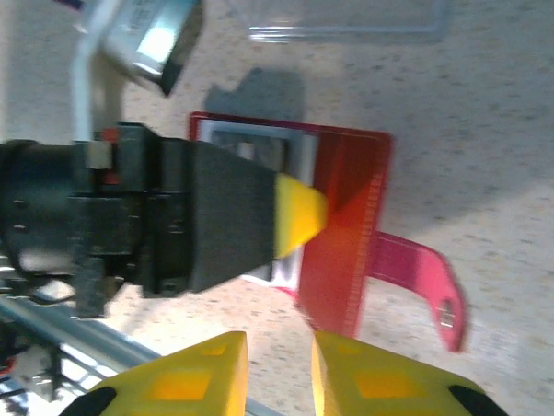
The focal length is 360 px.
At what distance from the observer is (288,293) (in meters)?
0.225

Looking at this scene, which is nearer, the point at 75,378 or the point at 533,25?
the point at 533,25

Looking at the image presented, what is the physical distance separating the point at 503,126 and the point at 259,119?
127 millimetres

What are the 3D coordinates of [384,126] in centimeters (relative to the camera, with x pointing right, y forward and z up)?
(5.5, 18.7, 4.2)

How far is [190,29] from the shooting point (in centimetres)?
14.6

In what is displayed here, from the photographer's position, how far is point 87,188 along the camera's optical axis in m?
0.121

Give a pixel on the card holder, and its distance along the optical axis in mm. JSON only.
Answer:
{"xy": [346, 221], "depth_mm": 160}

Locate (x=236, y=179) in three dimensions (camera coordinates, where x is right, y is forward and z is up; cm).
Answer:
(-1.6, 13.9, 1.1)

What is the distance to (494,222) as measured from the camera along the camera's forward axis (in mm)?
171

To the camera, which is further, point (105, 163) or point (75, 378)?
point (75, 378)

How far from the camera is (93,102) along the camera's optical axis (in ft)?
0.451

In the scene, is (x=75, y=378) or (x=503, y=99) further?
(x=75, y=378)

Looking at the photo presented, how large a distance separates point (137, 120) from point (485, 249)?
0.239 meters

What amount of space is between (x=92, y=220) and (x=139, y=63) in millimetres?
63

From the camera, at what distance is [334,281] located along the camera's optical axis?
6.62 inches

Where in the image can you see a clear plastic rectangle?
[337, 14]

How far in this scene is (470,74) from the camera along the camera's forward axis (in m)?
0.166

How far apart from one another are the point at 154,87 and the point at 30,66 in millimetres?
242

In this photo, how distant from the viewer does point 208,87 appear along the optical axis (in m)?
0.232
